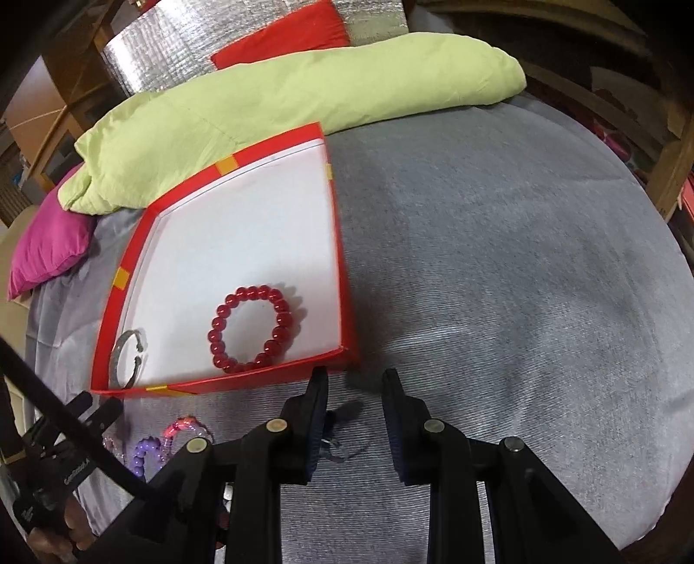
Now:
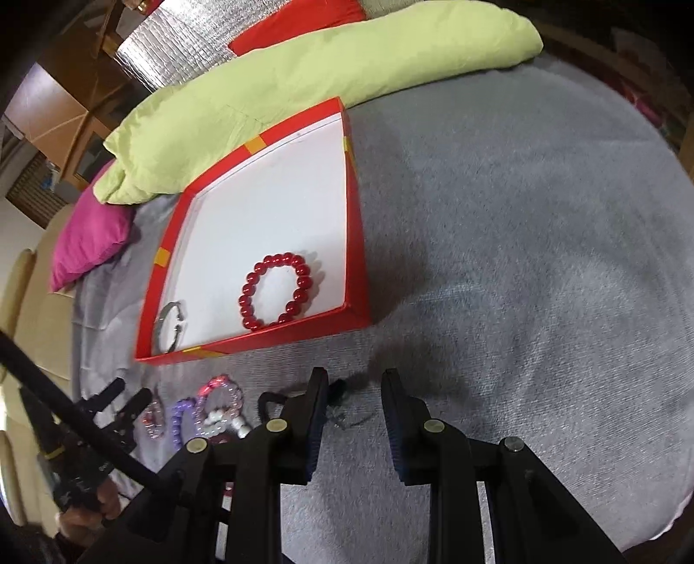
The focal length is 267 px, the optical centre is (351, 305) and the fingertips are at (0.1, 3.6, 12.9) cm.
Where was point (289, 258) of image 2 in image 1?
[266, 291]
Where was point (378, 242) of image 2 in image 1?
[363, 280]
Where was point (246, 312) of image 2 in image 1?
[216, 348]
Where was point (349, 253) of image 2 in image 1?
[342, 294]
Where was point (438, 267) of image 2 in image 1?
[427, 308]
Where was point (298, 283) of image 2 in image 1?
[277, 320]
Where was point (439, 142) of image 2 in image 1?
[422, 178]
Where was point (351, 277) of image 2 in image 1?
[346, 320]
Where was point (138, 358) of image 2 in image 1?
[93, 389]
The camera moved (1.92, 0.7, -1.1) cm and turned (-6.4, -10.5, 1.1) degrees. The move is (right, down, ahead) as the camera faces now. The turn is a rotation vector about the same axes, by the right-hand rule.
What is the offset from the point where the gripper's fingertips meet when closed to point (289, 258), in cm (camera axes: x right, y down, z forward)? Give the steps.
In image 1: (266, 291)
Lens distortion: small
Without the rotation = (266, 291) rotated by (6.4, 10.5, -1.1) degrees = (316, 263)
Parallax in x = 316 - 289 = 27 px
Pixels from centre = 316 - 351 = -35 px
Depth = (focal length * move right - pixels from centre * move ahead) / parallax = (267 * 1.92 - (-35) * (-1.1)) / 27 = (512.64 - 38.5) / 27 = 474.14 / 27 = 17.6 cm
Right of the camera: about -4.2 cm
Down from the camera: about -3.2 cm
Offset = (right, down, depth) - fingertips = (-4.2, -3.2, 17.6) - (0.1, 3.6, 12.9) = (-4.3, -6.8, 4.7) cm
Would closing now pinch that exact spot? no
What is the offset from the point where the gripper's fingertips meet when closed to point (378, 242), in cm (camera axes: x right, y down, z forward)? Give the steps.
In image 1: (363, 280)
Lens distortion: small
Without the rotation = (363, 280) rotated by (6.4, 10.5, -1.1) degrees = (413, 248)
Parallax in x = 413 - 378 = 35 px
Pixels from centre = 413 - 351 = 62 px
Depth = (focal length * move right - pixels from centre * move ahead) / parallax = (267 * 1.92 - 62 * (-1.1)) / 35 = (512.64 - (-68.2)) / 35 = 580.84 / 35 = 16.6 cm
Right of the camera = (x - centre x) * depth / focal length = (378 - 351) * 16.6 / 267 = 1.7 cm
Down from the camera = (y - centre y) * depth / focal length = (242 - 305) * 16.6 / 267 = -3.9 cm
Offset = (right, down, depth) - fingertips = (1.7, -3.9, 16.6) - (0.1, 3.6, 12.9) = (1.6, -7.5, 3.7) cm
Would closing now pinch that exact spot? no
